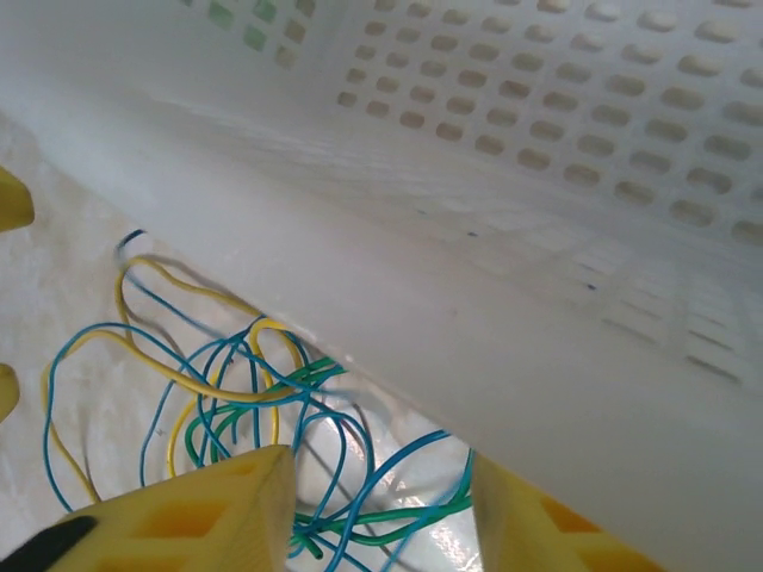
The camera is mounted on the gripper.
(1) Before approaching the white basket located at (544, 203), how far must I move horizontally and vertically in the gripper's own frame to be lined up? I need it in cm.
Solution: 5.0 cm to the right; 3.4 cm up
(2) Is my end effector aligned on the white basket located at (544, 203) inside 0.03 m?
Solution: nope
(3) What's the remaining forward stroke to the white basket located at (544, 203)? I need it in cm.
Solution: 7.4 cm
